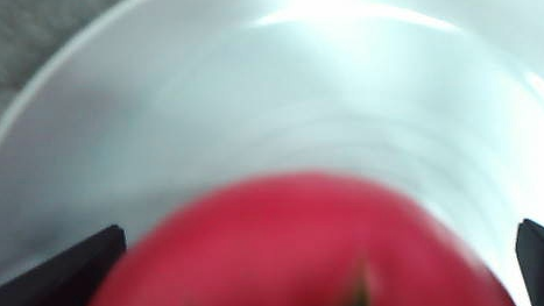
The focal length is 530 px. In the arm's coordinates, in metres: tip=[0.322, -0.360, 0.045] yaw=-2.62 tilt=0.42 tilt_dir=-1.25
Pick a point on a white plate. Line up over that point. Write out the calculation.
White plate: pixel (419, 65)
Where the gripper would land: (327, 237)
Gap right in the image ≈ 0.027 m
Gap up in the image ≈ 0.042 m
Image right, in the arm's axes = (cos(yaw), sin(yaw)) = (cos(-2.62), sin(-2.62)) = (-0.867, -0.498)
Image up, in the arm's axes = (-sin(yaw), cos(yaw)) = (0.498, -0.867)
Move = gap right · image right + gap up · image up = 0.027 · (-0.867, -0.498) + 0.042 · (0.498, -0.867) = (-0.002, -0.050) m
Target = tip + move = (0.322, -0.360) + (-0.002, -0.050) = (0.320, -0.410) m
Length of the move = √((-0.002)² + (-0.050)²) = 0.050 m
Lined up before the move (within 0.02 m)? 0.050 ≥ 0.02, so no
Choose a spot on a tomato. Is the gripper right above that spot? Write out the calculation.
Tomato: pixel (253, 267)
Where the gripper would land: (327, 237)
Gap right in the image ≈ -0.015 m
Gap up in the image ≈ 0.002 m
Image right, in the arm's axes = (cos(yaw), sin(yaw)) = (cos(-2.62), sin(-2.62)) = (-0.867, -0.498)
Image up, in the arm's axes = (-sin(yaw), cos(yaw)) = (0.498, -0.867)
Move = gap right · image right + gap up · image up = -0.015 · (-0.867, -0.498) + 0.002 · (0.498, -0.867) = (0.014, 0.006) m
Target = tip + move = (0.322, -0.360) + (0.014, 0.006) = (0.336, -0.354) m
Length of the move = √(0.014² + 0.006²) = 0.015 m
Lined up (within 0.02 m)? 0.015 < 0.02, so yes
